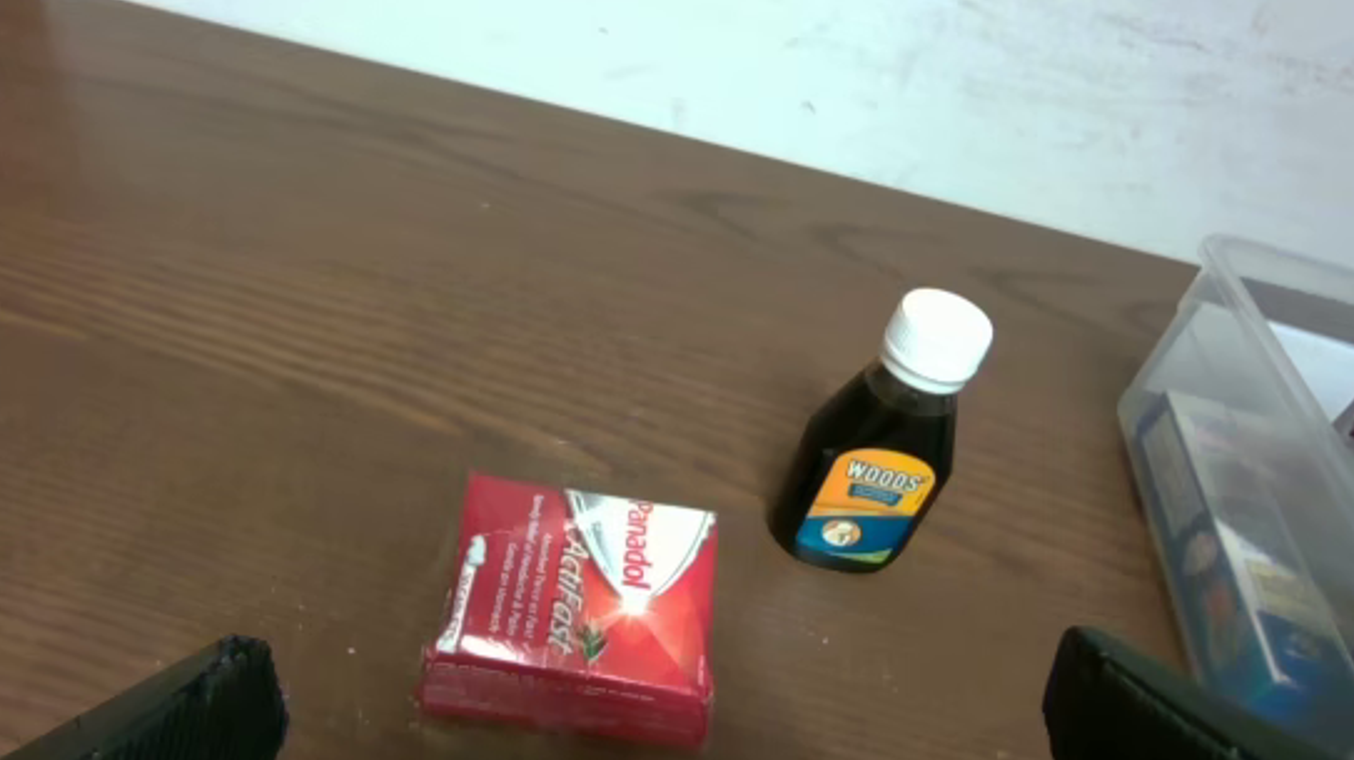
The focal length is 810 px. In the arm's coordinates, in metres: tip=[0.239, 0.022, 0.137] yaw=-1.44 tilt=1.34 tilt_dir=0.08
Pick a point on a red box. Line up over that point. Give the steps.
Red box: at (577, 609)
Going straight down, the gripper lands: below the picture
Error right in the picture ≈ 0.005 m
Error up in the picture ≈ 0.091 m
Picture right, in the arm's axes = (cos(yaw), sin(yaw)) = (cos(-1.44), sin(-1.44)) = (0.130, -0.991)
Picture up, in the arm's axes = (-sin(yaw), cos(yaw)) = (0.991, 0.130)
Move = error right * picture right + error up * picture up = 0.005 * (0.130, -0.991) + 0.091 * (0.991, 0.130) = (0.091, 0.007) m
Target = tip + move = (0.239, 0.022) + (0.091, 0.007) = (0.330, 0.029) m
Distance to move = sqrt(0.091^2 + 0.007^2) = 0.091 m
Lined up before moving (within 0.02 m)? 0.091 >= 0.02, so no
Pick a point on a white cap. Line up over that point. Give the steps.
White cap: at (936, 340)
Going straight down, the gripper lands: below the picture
Error right in the picture ≈ 0.100 m
Error up in the picture ≈ 0.150 m
Picture right, in the arm's axes = (cos(yaw), sin(yaw)) = (cos(-1.44), sin(-1.44)) = (0.130, -0.991)
Picture up, in the arm's axes = (-sin(yaw), cos(yaw)) = (0.991, 0.130)
Move = error right * picture right + error up * picture up = 0.100 * (0.130, -0.991) + 0.150 * (0.991, 0.130) = (0.162, -0.080) m
Target = tip + move = (0.239, 0.022) + (0.162, -0.080) = (0.401, -0.058) m
Distance to move = sqrt(0.162^2 + (-0.080)^2) = 0.181 m
Lined up before moving (within 0.02 m)? 0.181 >= 0.02, so no
